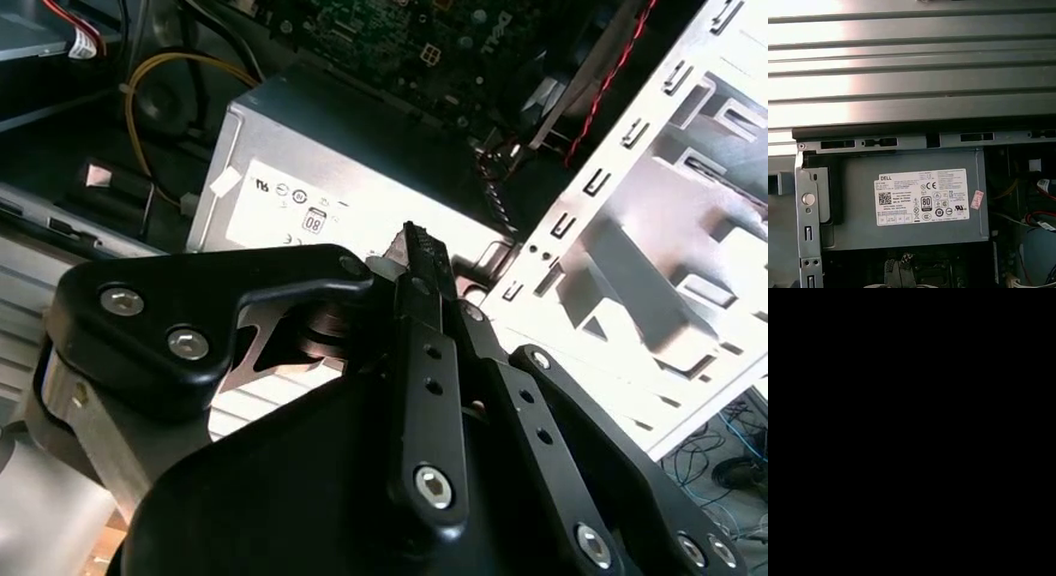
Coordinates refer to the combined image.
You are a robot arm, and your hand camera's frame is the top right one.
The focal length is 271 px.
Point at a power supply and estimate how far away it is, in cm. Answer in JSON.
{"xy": [909, 205], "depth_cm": 22.3}
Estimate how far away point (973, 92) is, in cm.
38.9
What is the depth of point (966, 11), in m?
0.391
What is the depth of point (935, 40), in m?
0.390
